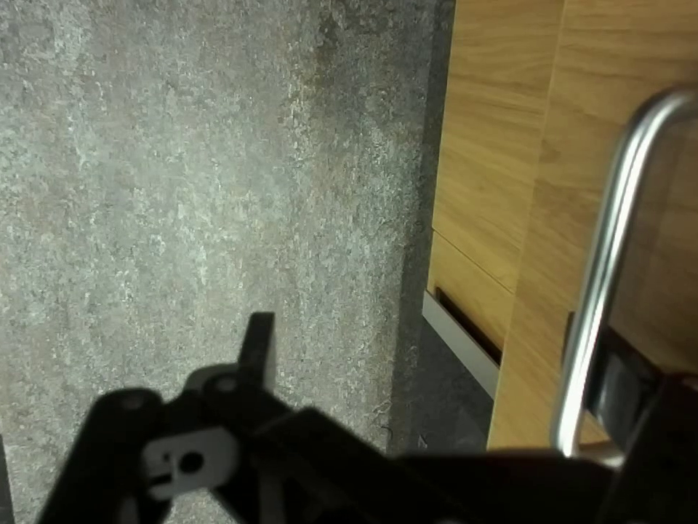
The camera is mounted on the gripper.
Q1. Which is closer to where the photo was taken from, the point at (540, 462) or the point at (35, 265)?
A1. the point at (540, 462)

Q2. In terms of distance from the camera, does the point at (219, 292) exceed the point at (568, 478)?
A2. yep

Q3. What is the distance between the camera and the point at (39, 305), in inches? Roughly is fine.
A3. approximately 33 in

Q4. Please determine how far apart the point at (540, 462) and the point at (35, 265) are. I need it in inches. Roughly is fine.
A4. approximately 35 in

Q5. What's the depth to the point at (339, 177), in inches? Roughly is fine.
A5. approximately 36 in

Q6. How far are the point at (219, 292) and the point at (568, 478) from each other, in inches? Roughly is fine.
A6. approximately 34 in

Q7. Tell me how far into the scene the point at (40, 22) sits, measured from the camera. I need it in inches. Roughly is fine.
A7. approximately 28 in

